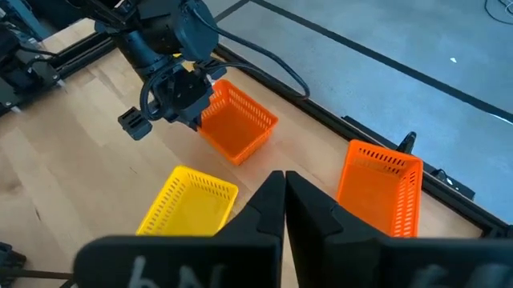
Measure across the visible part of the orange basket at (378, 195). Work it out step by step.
Actual span ≈ 12.1 cm
Edge pixels: (341, 180), (419, 199)
Apparent span = √((419 - 341)² + (199 - 180)²) = 80 px
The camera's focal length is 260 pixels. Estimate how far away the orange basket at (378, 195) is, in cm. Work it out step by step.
Depth = focal length × actual span / apparent span = 260 × 12.1 / 80 = 39.3 cm
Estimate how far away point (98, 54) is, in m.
0.667
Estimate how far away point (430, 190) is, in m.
0.433
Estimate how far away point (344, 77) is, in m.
1.622
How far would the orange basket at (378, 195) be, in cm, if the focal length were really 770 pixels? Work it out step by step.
Depth = focal length × actual span / apparent span = 770 × 12.1 / 80 = 116.5 cm
